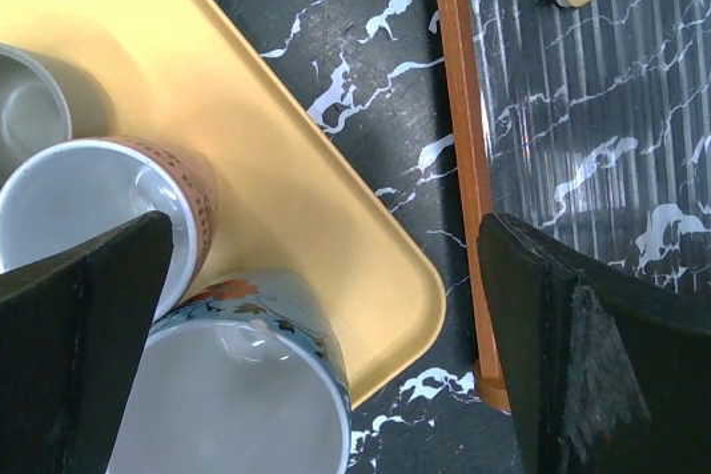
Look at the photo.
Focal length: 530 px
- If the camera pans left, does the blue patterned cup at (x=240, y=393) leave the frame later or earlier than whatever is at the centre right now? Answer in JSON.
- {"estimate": "later"}
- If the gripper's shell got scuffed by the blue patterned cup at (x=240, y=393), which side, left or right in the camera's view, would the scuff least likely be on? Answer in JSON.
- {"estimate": "right"}
